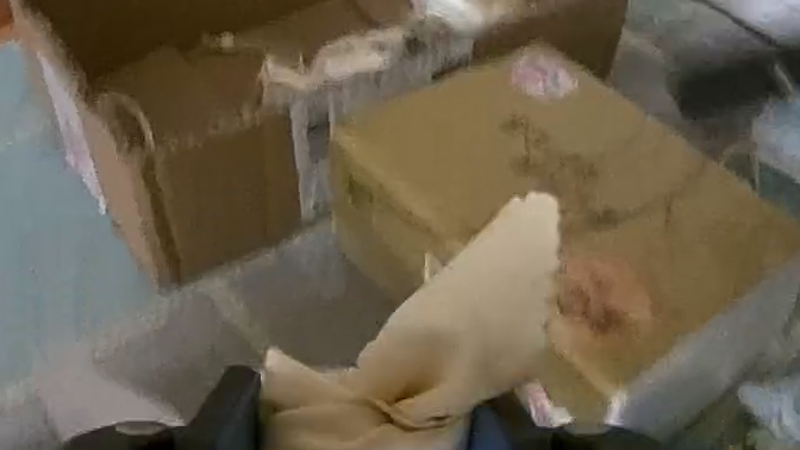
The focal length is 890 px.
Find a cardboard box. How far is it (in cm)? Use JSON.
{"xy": [683, 273], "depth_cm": 24.1}
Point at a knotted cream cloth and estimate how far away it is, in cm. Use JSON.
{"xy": [366, 439], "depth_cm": 13.1}
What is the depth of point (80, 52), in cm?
38.2
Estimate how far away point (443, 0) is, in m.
0.406
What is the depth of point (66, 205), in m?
0.353
